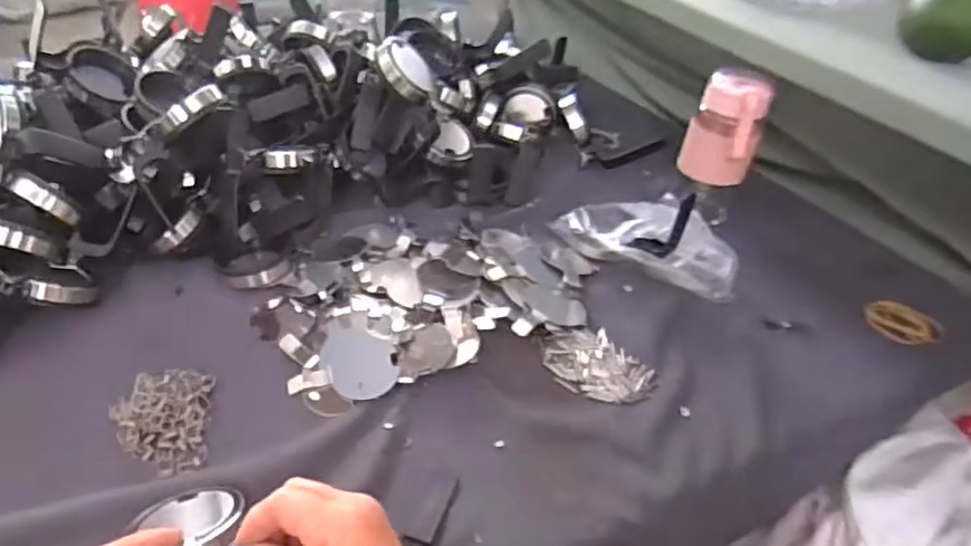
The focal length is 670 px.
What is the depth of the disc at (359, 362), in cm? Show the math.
Edge pixels: (356, 324), (356, 402)
Actual size ≈ 6.1 cm
Size in pixels = 402 − 324 = 78 px
Depth = focal length × actual size / size in pixels = 670 × 6.1 / 78 = 52.4 cm
